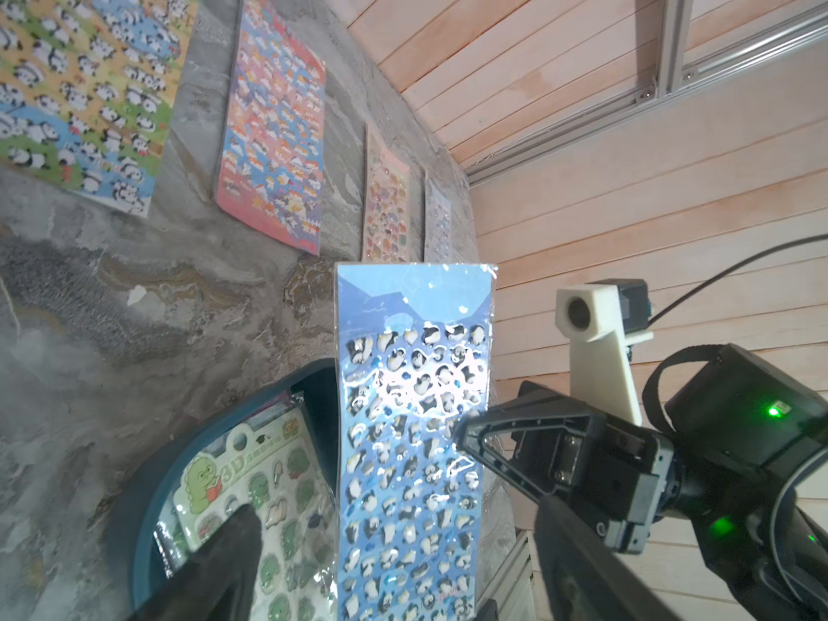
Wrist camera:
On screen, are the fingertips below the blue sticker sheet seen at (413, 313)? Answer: yes
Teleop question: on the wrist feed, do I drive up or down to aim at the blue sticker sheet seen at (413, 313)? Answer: up
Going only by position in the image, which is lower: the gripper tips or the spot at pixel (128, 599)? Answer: the spot at pixel (128, 599)
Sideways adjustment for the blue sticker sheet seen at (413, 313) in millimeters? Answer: 7 to the right
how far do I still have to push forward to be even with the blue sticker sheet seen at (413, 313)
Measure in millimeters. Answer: 93
